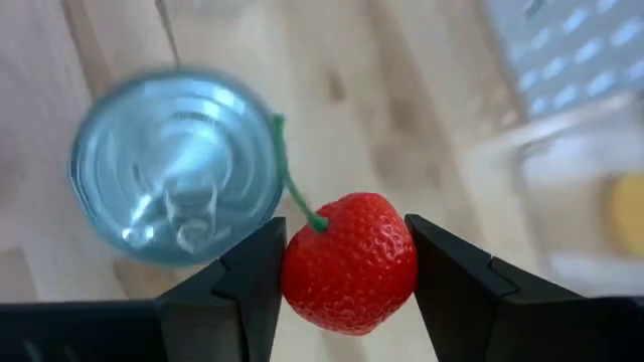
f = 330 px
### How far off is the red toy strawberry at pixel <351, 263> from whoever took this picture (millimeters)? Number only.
83

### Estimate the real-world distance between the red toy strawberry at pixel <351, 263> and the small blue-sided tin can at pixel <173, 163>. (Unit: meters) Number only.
0.093

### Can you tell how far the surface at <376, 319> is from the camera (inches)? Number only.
3.4

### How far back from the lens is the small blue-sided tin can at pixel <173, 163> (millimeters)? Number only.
138

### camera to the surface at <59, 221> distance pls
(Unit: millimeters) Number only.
149

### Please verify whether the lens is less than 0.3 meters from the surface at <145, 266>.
Yes

